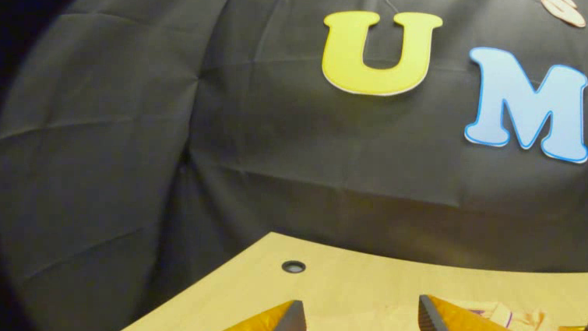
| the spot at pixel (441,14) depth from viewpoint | 52.3cm. |
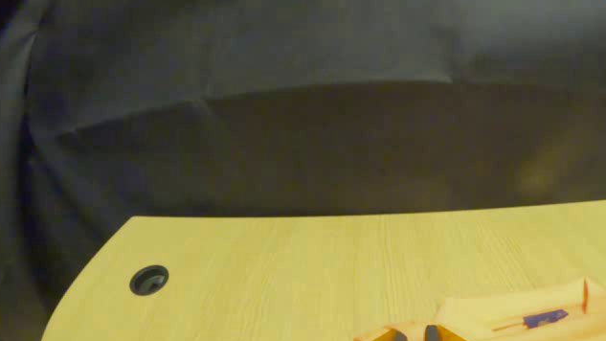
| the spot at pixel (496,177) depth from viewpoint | 33.6cm. |
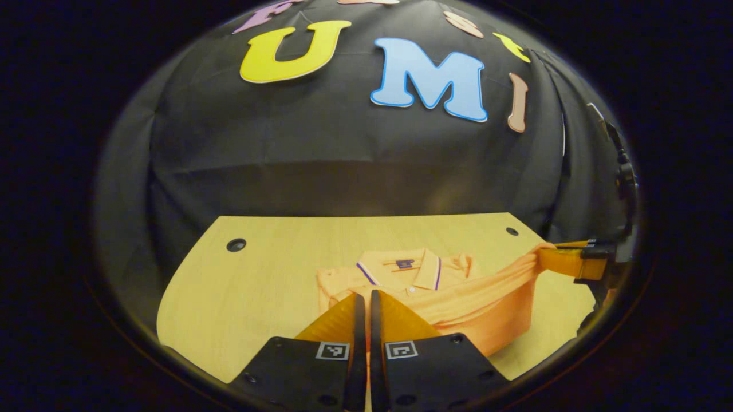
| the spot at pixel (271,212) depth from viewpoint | 54.0cm. |
